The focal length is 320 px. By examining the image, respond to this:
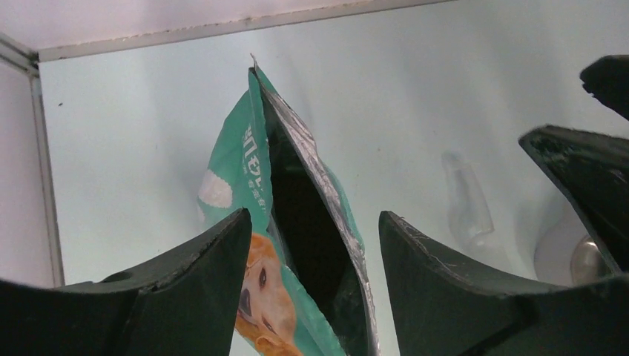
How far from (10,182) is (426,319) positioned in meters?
0.620

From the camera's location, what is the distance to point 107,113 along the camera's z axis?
51.7cm

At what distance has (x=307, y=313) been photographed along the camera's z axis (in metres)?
0.172

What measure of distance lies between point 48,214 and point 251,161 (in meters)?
0.492

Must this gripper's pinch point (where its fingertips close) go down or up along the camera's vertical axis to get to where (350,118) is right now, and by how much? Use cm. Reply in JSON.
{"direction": "up", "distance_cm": 12.1}

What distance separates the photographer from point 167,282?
2.75 inches

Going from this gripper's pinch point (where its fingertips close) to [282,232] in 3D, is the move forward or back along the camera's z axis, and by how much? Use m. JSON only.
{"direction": "forward", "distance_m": 0.035}

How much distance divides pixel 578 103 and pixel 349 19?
44.5cm

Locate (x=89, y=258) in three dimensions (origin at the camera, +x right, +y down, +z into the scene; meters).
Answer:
(-0.352, 0.123, 0.489)

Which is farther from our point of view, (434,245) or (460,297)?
(434,245)

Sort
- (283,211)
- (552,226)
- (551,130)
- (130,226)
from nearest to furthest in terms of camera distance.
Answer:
(551,130), (283,211), (130,226), (552,226)

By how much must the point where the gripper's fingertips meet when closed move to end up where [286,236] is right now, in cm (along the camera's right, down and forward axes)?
(-1.5, 1.6, 3.5)

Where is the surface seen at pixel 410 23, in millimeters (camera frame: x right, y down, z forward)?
(170, -282, 575)

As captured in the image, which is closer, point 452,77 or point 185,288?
point 185,288

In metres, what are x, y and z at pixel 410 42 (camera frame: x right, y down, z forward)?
(0.168, -0.245, 0.570)

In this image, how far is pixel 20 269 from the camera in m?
0.458

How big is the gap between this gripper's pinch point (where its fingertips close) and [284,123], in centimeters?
5.4

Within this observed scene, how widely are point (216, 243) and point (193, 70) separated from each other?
512 mm

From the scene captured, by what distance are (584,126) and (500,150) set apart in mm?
171

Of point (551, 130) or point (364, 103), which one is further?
point (364, 103)

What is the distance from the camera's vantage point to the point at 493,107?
22.27 inches

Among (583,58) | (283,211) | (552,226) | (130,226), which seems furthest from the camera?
(583,58)

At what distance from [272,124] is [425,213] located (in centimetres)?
42.0

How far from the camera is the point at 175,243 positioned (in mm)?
500

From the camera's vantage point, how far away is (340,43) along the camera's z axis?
56.1cm

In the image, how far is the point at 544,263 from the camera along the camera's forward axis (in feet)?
1.719

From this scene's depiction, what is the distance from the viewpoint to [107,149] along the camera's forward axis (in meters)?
0.510
